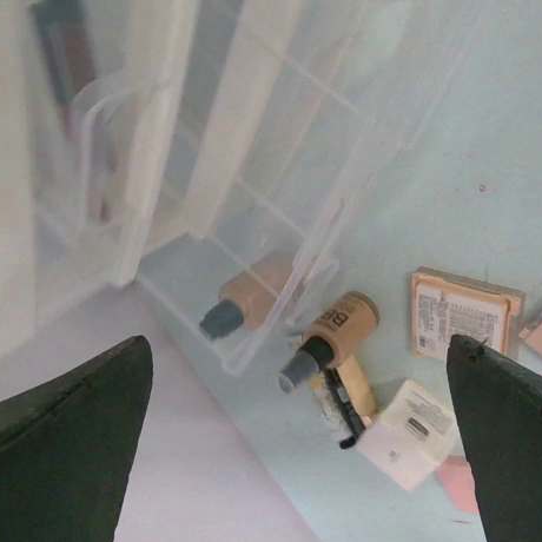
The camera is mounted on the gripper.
the beige bottle at (341, 329), width
Measure in cm. Just the number.
3.4
how far between the black cap at (223, 318) and the beige bottle at (341, 329)
Measure in cm. Just the number.
8.6
